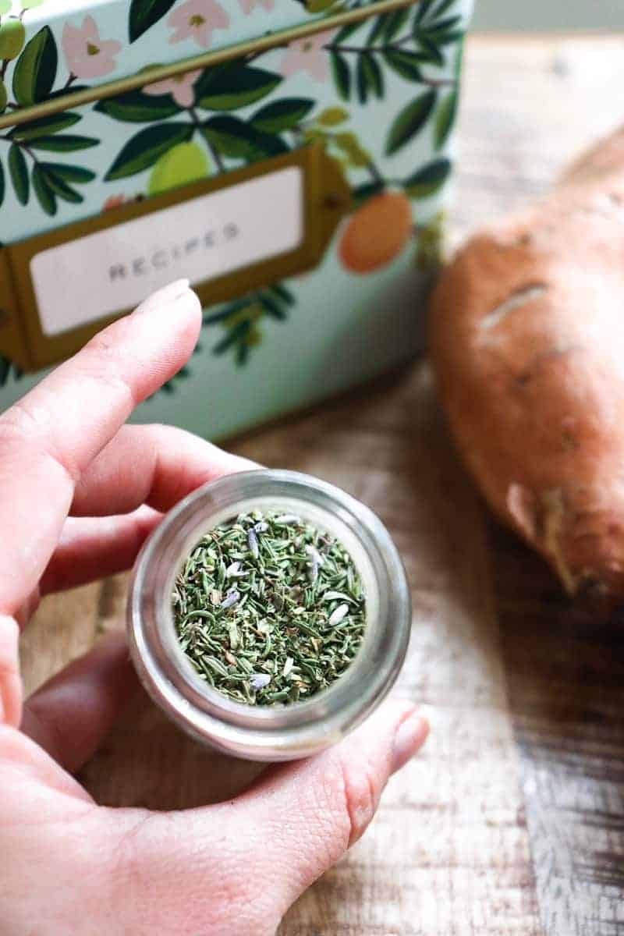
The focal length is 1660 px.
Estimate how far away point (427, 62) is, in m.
0.346
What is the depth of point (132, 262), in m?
0.342
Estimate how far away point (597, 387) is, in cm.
35.0
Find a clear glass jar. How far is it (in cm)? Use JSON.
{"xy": [277, 719], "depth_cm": 29.6}
